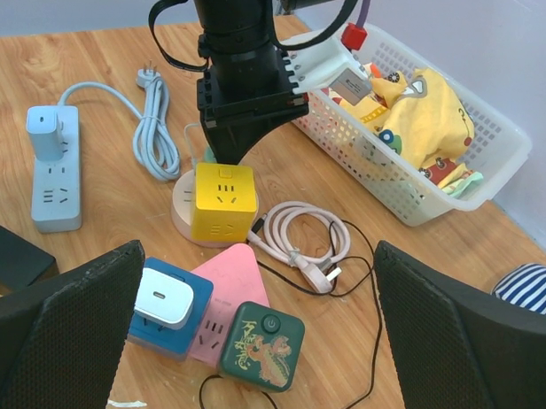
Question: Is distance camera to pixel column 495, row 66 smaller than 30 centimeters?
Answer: no

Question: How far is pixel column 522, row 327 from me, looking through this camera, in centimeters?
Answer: 6 centimeters, roughly.

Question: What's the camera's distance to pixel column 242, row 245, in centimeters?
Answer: Estimated at 39 centimeters.

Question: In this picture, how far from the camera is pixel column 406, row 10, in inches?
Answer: Roughly 26 inches from the viewpoint.

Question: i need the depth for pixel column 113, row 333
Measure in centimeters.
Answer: Estimated at 12 centimeters.

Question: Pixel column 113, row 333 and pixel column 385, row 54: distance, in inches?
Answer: That's roughly 26 inches.

